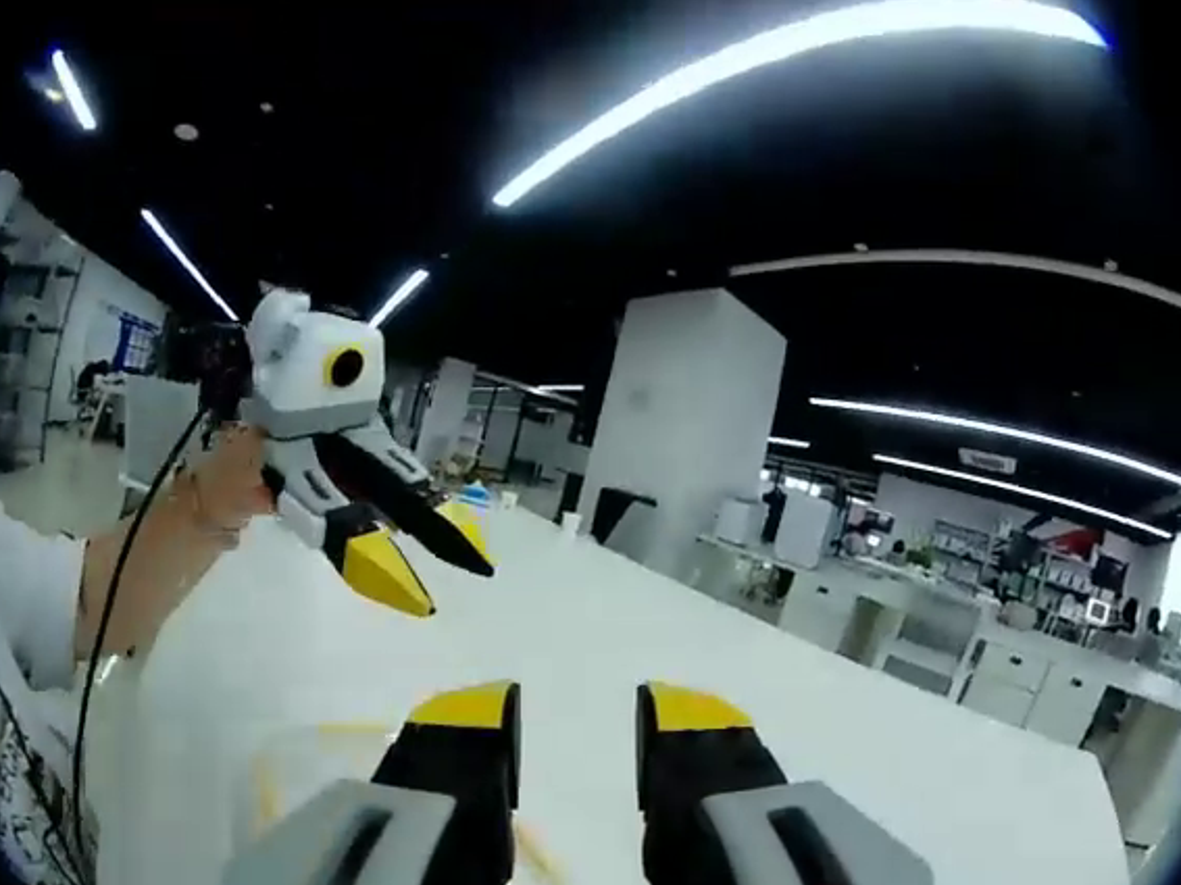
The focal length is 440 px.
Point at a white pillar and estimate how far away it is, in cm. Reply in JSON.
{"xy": [698, 363], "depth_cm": 295.2}
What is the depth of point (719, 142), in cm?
155.7
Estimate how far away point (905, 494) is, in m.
4.692
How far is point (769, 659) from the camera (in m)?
0.782
